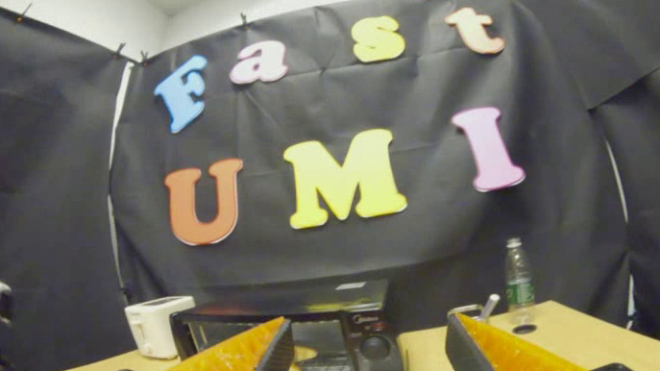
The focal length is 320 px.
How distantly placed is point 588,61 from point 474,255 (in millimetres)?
870

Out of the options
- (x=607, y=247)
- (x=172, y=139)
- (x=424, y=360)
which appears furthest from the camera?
(x=172, y=139)

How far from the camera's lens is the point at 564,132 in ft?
2.60

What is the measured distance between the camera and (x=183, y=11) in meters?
1.94

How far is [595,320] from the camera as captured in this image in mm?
375

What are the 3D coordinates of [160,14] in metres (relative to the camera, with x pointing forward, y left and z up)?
(1.865, 1.432, 1.584)

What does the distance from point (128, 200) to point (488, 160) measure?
131.6 centimetres

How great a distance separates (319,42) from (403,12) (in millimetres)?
395

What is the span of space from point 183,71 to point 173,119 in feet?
0.89

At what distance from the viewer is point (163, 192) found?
108.2 centimetres

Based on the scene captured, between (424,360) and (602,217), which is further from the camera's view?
(602,217)

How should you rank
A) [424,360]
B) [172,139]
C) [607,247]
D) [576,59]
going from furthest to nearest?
[172,139] > [576,59] > [607,247] > [424,360]

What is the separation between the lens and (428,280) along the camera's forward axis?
80.3 centimetres

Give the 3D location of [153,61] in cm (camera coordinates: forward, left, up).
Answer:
(125.9, 91.4, 71.8)

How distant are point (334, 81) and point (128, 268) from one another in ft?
3.71

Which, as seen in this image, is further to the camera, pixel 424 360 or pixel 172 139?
pixel 172 139

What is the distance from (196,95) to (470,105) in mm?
1048

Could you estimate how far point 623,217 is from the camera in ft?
2.09

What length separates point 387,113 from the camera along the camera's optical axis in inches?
38.38

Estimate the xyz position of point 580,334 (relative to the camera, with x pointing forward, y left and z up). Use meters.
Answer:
(0.355, -0.448, -0.307)

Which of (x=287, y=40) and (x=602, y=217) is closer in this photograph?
(x=602, y=217)

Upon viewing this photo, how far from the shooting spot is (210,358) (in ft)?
0.33

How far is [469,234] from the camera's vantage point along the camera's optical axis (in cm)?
80.8
